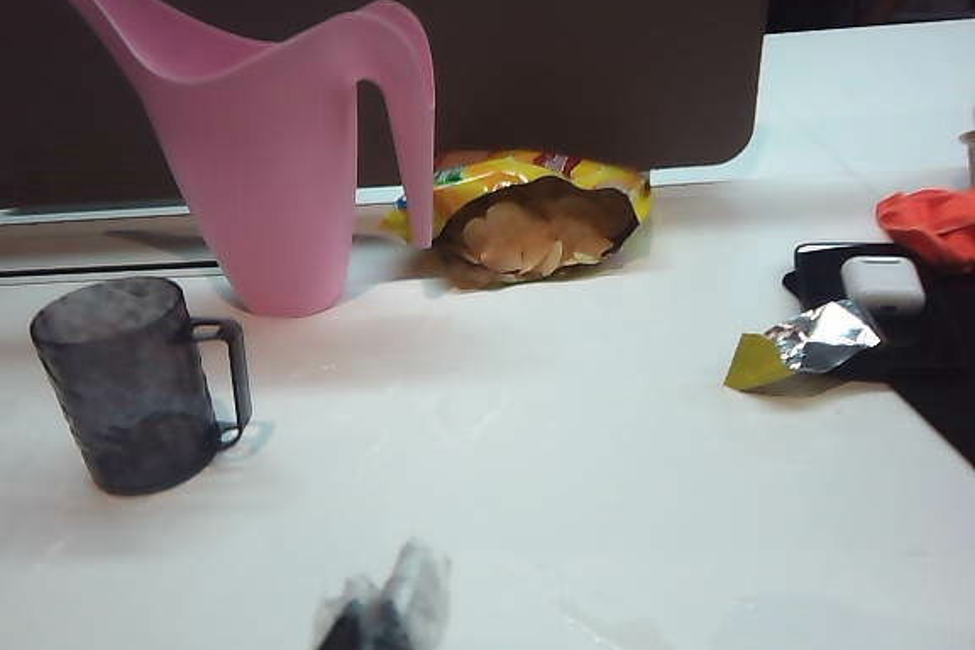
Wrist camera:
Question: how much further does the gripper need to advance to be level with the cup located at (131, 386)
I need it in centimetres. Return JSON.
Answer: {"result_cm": 25.1}

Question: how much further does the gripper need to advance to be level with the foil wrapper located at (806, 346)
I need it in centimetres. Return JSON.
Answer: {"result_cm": 31.5}

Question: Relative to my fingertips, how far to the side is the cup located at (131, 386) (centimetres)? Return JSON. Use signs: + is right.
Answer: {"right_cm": -15.5}

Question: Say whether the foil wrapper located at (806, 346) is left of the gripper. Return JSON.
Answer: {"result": false}

